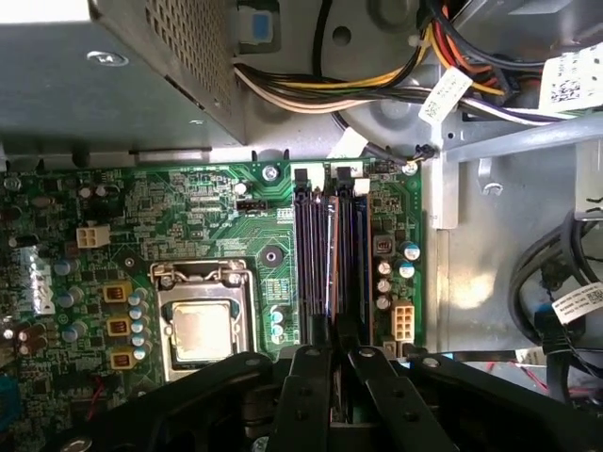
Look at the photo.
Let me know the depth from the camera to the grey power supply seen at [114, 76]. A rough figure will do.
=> Close to 72 mm.
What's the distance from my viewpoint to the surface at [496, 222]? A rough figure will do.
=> About 215 mm.
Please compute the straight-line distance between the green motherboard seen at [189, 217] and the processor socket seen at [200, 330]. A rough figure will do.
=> It's about 60 mm.
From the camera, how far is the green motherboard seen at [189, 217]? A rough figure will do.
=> I'd estimate 194 mm.
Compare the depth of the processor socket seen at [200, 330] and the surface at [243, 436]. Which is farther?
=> Farther: the processor socket seen at [200, 330]
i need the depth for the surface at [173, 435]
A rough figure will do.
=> Close to 84 mm.
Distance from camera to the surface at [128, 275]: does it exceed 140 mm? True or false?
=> True
